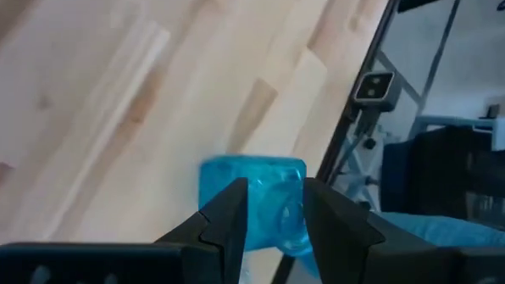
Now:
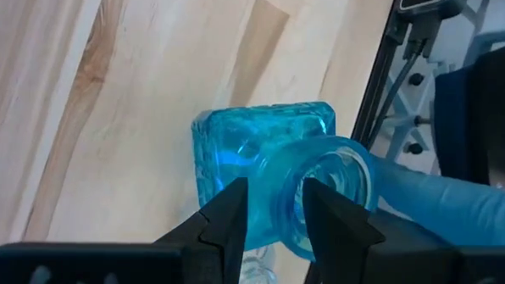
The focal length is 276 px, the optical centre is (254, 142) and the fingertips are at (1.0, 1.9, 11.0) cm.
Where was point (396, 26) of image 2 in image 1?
[351, 111]
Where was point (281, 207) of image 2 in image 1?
[273, 223]
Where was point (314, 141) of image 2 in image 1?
[292, 183]
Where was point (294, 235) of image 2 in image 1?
[285, 242]
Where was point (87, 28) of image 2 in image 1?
[138, 84]
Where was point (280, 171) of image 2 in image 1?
[272, 203]
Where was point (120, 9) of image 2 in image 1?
[163, 75]
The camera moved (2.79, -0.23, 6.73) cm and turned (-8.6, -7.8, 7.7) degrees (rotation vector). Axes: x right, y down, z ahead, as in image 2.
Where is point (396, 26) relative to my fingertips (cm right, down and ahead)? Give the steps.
In image 1: (351, 111)
Lens distortion: small
With the camera's turn undone = (351, 111) rotated by (8.6, 7.8, -7.7) degrees = (391, 48)
Disparity in y = 48 − 26 = 22 px
Pixels from centre = 48 − 142 = -94 px
Depth = (focal length × move down − pixels from centre × move ahead) / disparity = (276 × (-0.23) − (-94) × 6.73) / 22 = (-63.48 − (-632.62)) / 22 = 569.14 / 22 = 25.9 cm
Right of the camera ≈ 13.6 cm
Down from the camera ≈ -11.0 cm
From the fingertips = (right, down, depth) − fingertips = (13.6, -11.0, 25.9) − (1.0, 1.9, 11.0) = (12.6, -12.9, 14.9) cm
Is that point where the fingertips would close? no
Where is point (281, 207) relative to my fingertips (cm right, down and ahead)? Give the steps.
In image 1: (273, 223)
Lens distortion: small
With the camera's turn undone = (273, 223) rotated by (8.6, 7.8, -7.7) degrees = (318, 175)
Disparity in x = 318 − 281 = 37 px
Pixels from centre = 318 − 254 = 64 px
Depth = (focal length × move right − pixels from centre × move ahead) / disparity = (276 × 2.79 − 64 × 6.73) / 37 = (770.04 − 430.72) / 37 = 339.32 / 37 = 9.2 cm
Right of the camera = (x − centre x) × depth / focal length = (281 − 254) × 9.2 / 276 = 0.9 cm
Down from the camera = (y − centre y) × depth / focal length = (207 − 142) × 9.2 / 276 = 2.2 cm
From the fingertips = (right, down, depth) − fingertips = (0.9, 2.2, 9.2) − (1.0, 1.9, 11.0) = (-0.1, 0.3, -1.8) cm
Is that point where the fingertips would close? yes
